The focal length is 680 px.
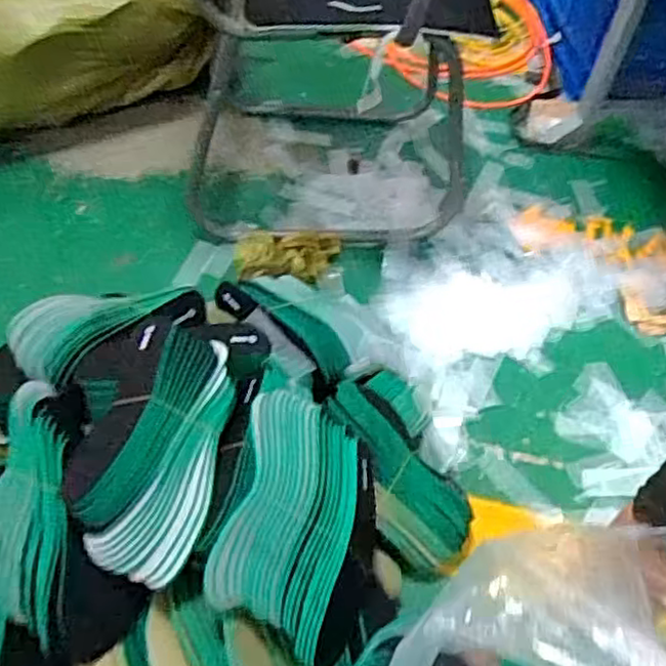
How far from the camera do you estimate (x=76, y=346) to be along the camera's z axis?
0.977 meters

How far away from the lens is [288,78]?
69.02 inches

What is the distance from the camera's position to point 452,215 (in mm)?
1471

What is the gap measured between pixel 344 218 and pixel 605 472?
2.309 feet

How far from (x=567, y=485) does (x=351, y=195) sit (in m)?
0.760

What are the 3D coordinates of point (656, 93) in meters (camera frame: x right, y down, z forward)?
(0.789, -0.584, 1.671)

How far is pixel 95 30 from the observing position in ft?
4.615

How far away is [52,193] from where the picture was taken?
4.668 ft

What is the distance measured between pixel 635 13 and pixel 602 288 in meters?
0.654

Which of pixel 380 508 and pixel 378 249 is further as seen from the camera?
pixel 378 249

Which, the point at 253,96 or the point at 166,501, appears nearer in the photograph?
the point at 166,501

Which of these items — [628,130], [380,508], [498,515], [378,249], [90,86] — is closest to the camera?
[380,508]

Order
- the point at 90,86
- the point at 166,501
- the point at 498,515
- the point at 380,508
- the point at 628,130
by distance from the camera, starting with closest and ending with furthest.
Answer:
the point at 166,501, the point at 380,508, the point at 498,515, the point at 90,86, the point at 628,130

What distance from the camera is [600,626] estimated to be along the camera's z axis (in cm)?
33.2

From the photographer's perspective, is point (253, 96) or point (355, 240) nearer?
point (355, 240)

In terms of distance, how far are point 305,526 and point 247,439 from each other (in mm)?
124

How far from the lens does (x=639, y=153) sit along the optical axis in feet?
5.624

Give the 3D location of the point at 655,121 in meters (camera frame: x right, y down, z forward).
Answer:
(0.807, -0.530, 1.716)

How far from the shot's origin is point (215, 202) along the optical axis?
1.461 m

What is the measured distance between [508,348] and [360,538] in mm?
509

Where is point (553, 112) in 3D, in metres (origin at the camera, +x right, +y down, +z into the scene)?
(0.571, -0.571, 1.769)

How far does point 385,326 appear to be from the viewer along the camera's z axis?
1.207 meters

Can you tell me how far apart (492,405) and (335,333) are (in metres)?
0.291
